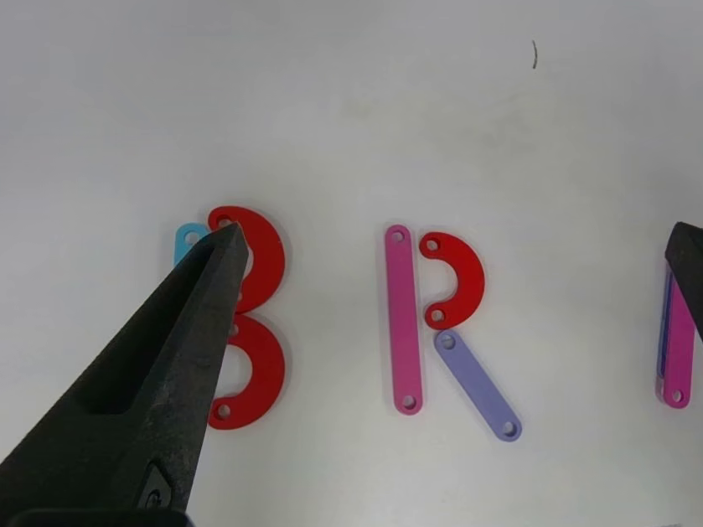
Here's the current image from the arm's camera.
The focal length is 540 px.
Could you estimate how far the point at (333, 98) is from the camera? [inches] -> About 16.0 inches
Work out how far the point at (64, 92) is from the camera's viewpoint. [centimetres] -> About 39.6 centimetres
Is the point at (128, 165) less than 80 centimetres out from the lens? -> Yes
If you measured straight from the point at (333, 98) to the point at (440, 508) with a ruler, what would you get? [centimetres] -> About 29.7 centimetres
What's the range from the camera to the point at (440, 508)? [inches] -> About 13.5 inches
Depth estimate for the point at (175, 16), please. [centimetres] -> About 41.6 centimetres
